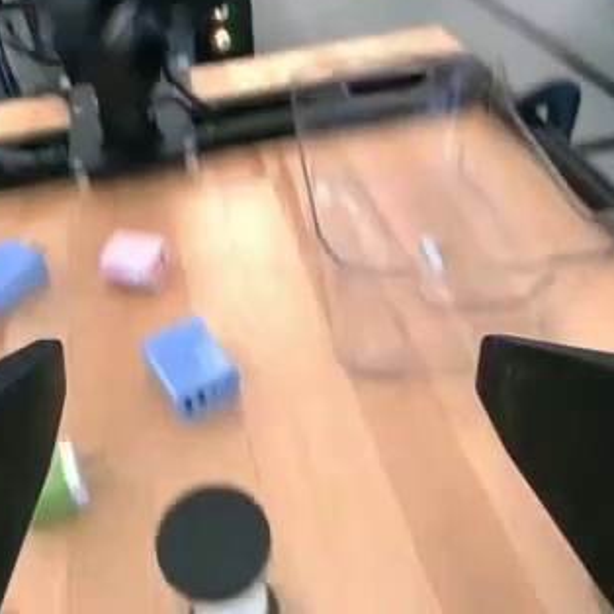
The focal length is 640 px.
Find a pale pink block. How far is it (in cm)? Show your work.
Pixel: (133, 255)
Endpoints: (101, 254), (165, 264)
Apparent size = sqrt((165 - 101)^2 + (264 - 254)^2) = 65 px
Real size ≈ 5.2 cm
Distance = focal length * real size / apparent size = 640 * 5.2 / 65 = 51.2 cm
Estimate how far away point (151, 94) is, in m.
0.664
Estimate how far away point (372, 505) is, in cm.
35.7
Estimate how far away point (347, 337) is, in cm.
45.0
